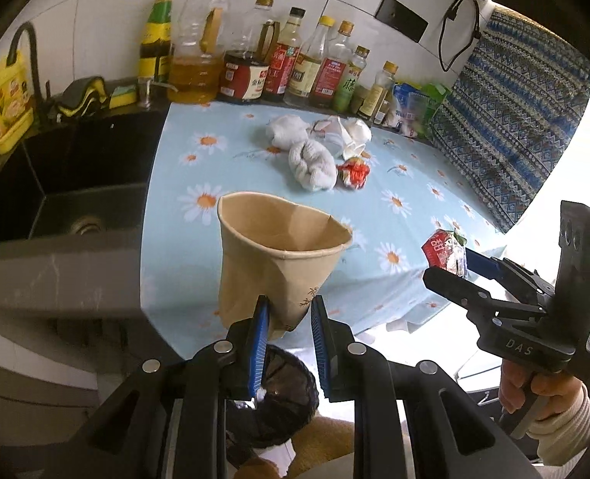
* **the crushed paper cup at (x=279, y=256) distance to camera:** 8.8 cm
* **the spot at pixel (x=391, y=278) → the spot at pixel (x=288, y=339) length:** 29.3 cm
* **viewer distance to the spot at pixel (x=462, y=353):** 123.0 cm
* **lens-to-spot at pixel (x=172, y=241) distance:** 21.6 cm
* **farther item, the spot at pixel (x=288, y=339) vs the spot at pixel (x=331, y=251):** the spot at pixel (x=288, y=339)
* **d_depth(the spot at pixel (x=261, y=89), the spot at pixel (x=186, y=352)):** 11.2 cm
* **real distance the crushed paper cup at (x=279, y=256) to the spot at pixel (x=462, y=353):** 183.5 cm
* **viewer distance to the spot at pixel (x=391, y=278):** 29.3 cm
